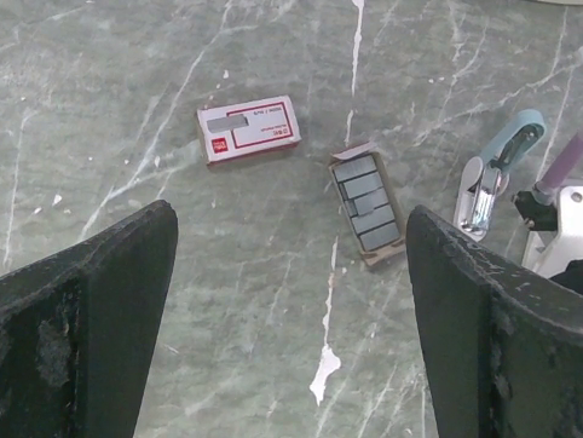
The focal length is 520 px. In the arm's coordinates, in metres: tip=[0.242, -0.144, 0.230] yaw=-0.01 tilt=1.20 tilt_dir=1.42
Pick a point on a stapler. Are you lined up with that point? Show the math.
Stapler: at (484, 173)
Going straight down, the gripper lands at: (193, 268)
Offset right in the picture ≈ 0.217 m
Offset up in the picture ≈ 0.078 m
Picture right, in the arm's axes = (cos(yaw), sin(yaw)) = (cos(-0.01), sin(-0.01)) = (1.000, -0.010)
Picture up, in the arm's axes = (-sin(yaw), cos(yaw)) = (0.010, 1.000)
Move = offset right * picture right + offset up * picture up = 0.217 * (1.000, -0.010) + 0.078 * (0.010, 1.000) = (0.218, 0.076) m
Target = tip + move = (0.242, -0.144) + (0.218, 0.076) = (0.460, -0.068) m
Distance to move = sqrt(0.218^2 + 0.076^2) = 0.231 m
Lined up (within 0.02 m)? 0.231 >= 0.02, so no
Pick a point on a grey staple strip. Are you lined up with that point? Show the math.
Grey staple strip: at (356, 167)
Going straight down, the gripper lands at: (193, 268)
Offset right in the picture ≈ 0.115 m
Offset up in the picture ≈ 0.078 m
Picture right, in the arm's axes = (cos(yaw), sin(yaw)) = (cos(-0.01), sin(-0.01)) = (1.000, -0.010)
Picture up, in the arm's axes = (-sin(yaw), cos(yaw)) = (0.010, 1.000)
Move = offset right * picture right + offset up * picture up = 0.115 * (1.000, -0.010) + 0.078 * (0.010, 1.000) = (0.116, 0.077) m
Target = tip + move = (0.242, -0.144) + (0.116, 0.077) = (0.358, -0.067) m
Distance to move = sqrt(0.116^2 + 0.077^2) = 0.139 m
Lined up (within 0.02 m)? 0.139 >= 0.02, so no
